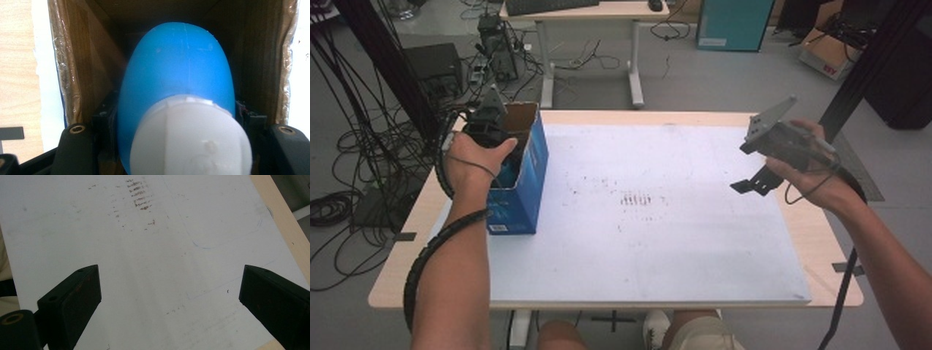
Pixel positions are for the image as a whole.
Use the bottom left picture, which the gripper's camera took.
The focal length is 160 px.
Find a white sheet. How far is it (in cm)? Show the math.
Location: (169, 292)
Opposite edges: (10, 262), (295, 262)
Size in pixels = 295 - 10 = 285 px
Actual size: about 53.4 cm
Distance from the camera = focal length * actual size / size in pixels = 160 * 53.4 / 285 = 30.0 cm
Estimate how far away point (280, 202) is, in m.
0.389
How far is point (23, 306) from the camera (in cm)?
23.8
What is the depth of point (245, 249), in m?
0.321
